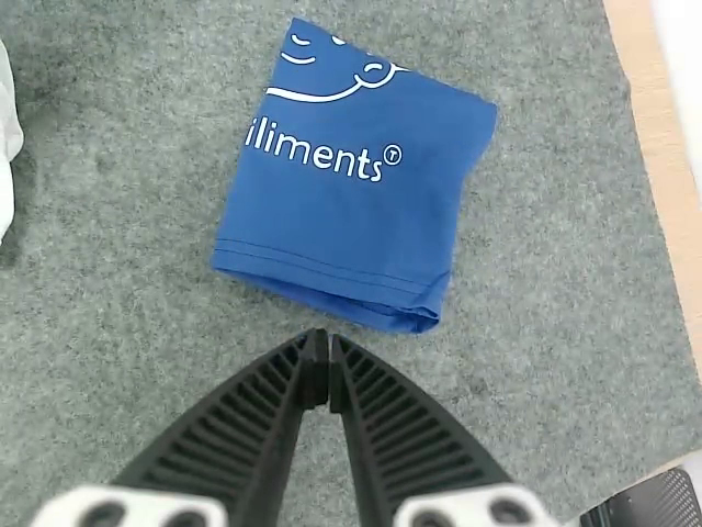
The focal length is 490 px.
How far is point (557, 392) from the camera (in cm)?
33.7
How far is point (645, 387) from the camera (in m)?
0.360
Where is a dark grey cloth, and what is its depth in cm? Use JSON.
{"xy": [556, 356], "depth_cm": 34.1}
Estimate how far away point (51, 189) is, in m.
0.274
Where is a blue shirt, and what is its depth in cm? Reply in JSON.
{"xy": [359, 153], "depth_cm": 28.9}
